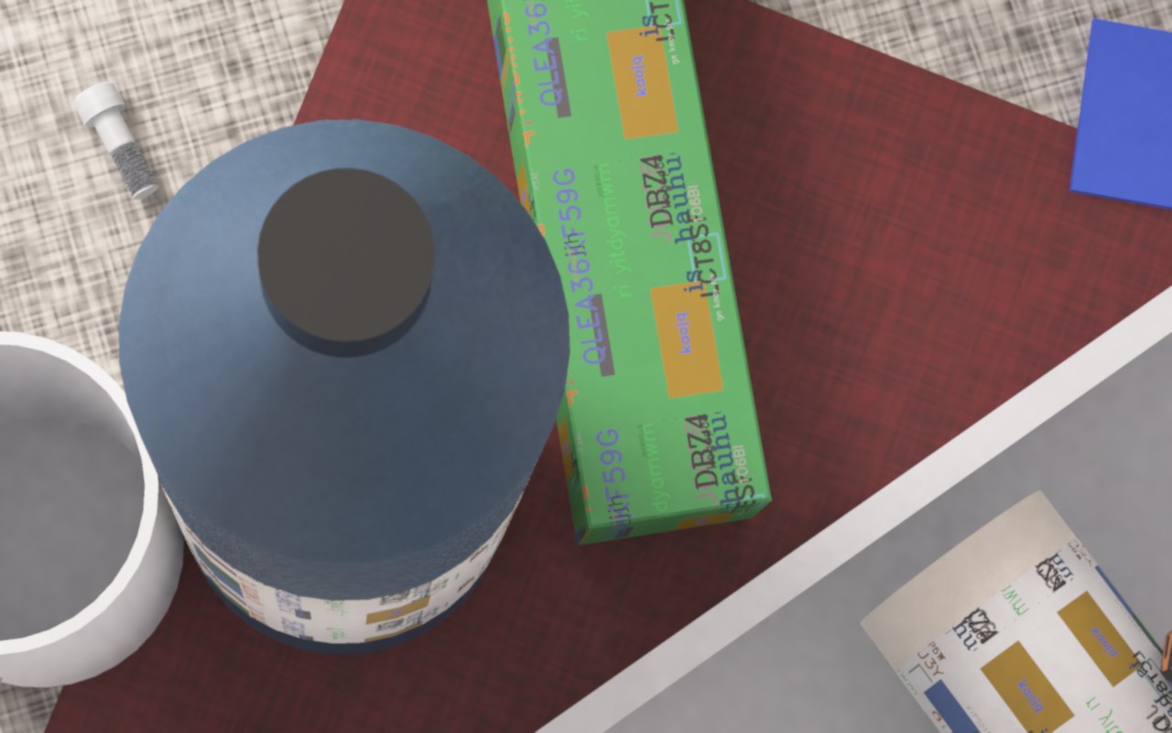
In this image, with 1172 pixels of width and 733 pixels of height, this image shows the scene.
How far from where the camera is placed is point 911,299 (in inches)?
32.60

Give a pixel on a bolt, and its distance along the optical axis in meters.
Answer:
(115,136), 0.808 meters

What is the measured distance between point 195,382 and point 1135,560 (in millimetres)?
354

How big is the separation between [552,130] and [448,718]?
0.16 m

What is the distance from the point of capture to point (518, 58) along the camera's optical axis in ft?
2.59

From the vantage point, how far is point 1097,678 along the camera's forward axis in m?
0.71

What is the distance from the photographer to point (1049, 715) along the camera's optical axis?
0.71 m

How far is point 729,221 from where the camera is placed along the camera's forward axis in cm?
82.8

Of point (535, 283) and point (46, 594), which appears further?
point (46, 594)

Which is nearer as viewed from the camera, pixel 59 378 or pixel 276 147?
pixel 276 147

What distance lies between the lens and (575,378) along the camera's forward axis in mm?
776

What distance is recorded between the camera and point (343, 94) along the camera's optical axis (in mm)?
825

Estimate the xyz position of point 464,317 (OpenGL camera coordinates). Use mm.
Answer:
(-22, 9, -538)

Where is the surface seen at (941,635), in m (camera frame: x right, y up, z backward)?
(0.086, -0.065, -0.719)

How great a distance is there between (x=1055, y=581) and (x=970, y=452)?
0.04 m

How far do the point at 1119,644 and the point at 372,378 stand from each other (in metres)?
0.26

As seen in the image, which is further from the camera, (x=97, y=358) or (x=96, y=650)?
(x=97, y=358)

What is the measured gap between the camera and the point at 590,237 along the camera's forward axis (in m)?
0.78
